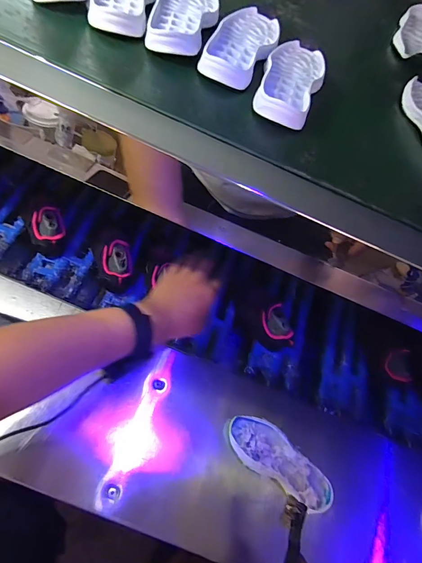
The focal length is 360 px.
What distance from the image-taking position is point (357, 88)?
46.6cm

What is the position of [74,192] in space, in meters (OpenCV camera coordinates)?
(-0.273, -0.179, 0.714)

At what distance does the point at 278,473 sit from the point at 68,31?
60.6cm

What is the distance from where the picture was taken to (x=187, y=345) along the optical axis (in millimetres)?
629

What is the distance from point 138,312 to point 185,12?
0.37 meters

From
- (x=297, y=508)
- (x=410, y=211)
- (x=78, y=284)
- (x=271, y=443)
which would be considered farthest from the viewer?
(x=78, y=284)

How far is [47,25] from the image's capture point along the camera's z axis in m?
0.36

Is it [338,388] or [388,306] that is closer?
[338,388]

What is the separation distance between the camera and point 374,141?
0.43 metres

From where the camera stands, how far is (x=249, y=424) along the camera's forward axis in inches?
20.67

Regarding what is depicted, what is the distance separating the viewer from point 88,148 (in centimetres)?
80.2

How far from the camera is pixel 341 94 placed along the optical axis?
449mm

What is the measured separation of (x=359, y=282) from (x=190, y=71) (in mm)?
577

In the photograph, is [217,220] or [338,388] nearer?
[338,388]

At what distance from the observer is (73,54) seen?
1.184 ft

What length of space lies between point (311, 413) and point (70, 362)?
0.43 m

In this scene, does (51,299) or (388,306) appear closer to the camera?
(51,299)

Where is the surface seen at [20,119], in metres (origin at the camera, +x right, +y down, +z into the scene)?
(-0.460, -0.392, 0.865)

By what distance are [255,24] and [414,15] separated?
34.9 cm

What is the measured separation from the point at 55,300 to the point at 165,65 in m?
0.38

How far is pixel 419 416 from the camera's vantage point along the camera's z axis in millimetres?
674

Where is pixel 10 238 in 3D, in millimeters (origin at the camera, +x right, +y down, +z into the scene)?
(-363, -77, 646)

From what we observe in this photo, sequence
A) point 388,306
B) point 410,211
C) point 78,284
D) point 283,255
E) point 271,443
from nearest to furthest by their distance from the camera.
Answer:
point 410,211 → point 271,443 → point 78,284 → point 388,306 → point 283,255
